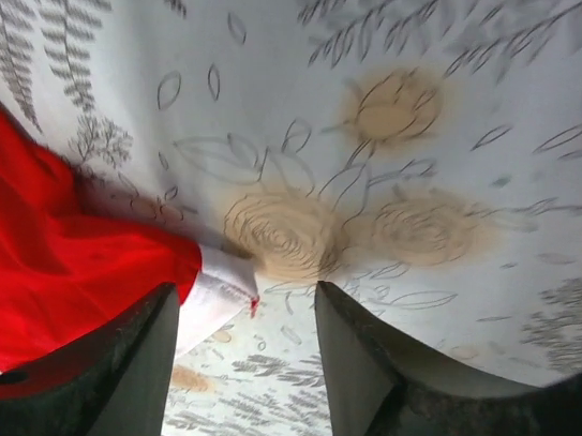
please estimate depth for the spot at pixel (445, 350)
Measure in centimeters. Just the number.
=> 17.0
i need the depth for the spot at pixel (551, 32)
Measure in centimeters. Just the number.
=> 9.0
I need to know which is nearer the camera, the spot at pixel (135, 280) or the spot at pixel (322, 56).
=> spot at pixel (322, 56)
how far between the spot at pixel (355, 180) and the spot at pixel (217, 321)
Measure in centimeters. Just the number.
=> 8.4
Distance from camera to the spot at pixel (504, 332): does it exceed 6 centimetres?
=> yes
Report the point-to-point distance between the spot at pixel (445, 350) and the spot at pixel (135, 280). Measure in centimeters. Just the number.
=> 11.4
